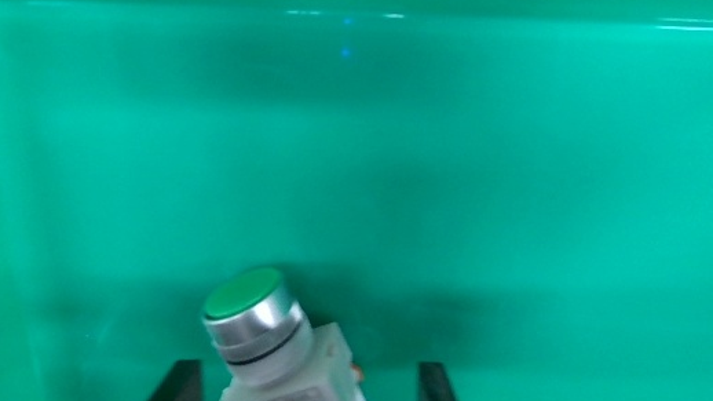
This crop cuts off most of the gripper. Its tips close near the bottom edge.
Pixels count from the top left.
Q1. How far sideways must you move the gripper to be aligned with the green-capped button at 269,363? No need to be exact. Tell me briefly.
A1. Around 1 cm left.

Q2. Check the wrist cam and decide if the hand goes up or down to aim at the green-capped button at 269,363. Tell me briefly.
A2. Up from the camera's view.

